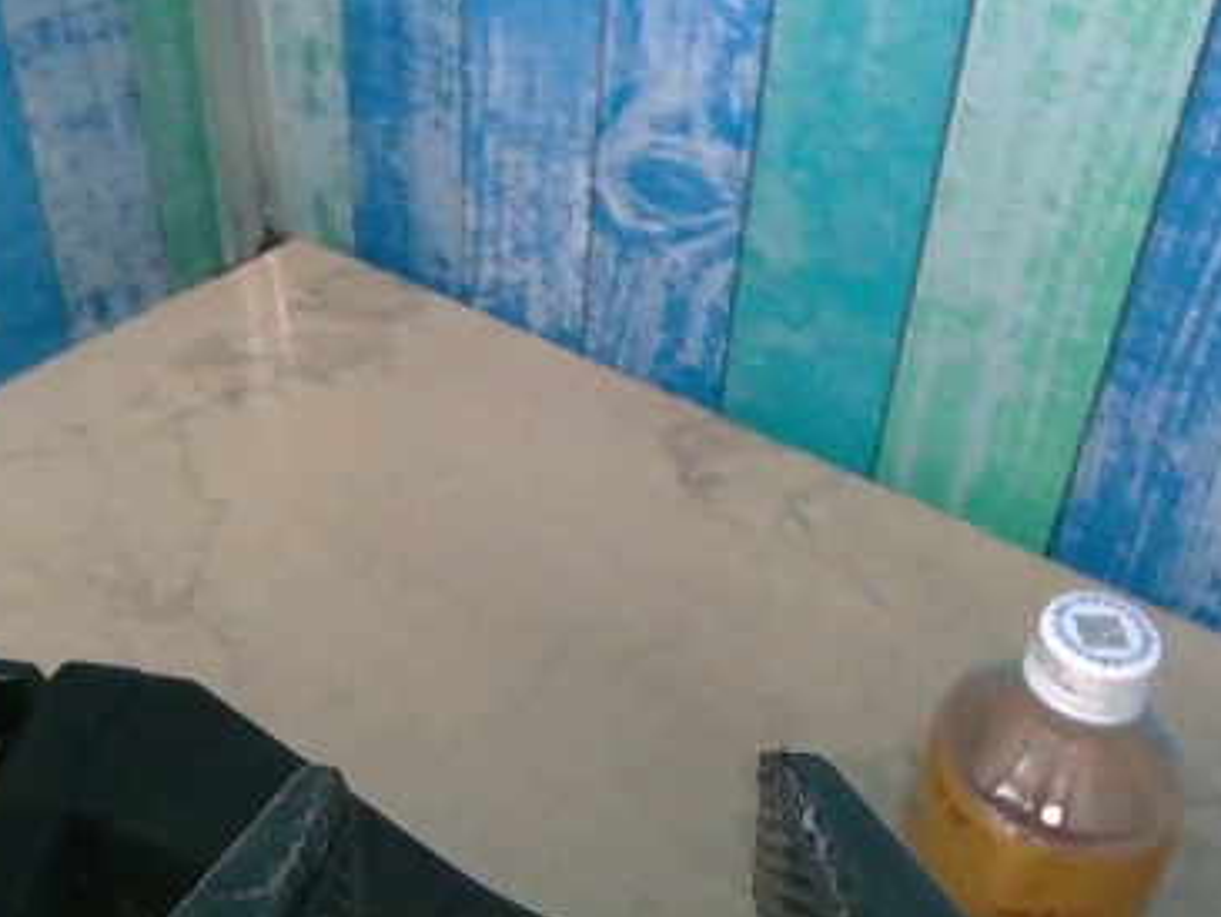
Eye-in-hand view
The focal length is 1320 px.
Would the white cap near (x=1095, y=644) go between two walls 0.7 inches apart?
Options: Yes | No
No

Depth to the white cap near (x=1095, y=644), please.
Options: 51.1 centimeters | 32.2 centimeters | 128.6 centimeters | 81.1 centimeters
32.2 centimeters

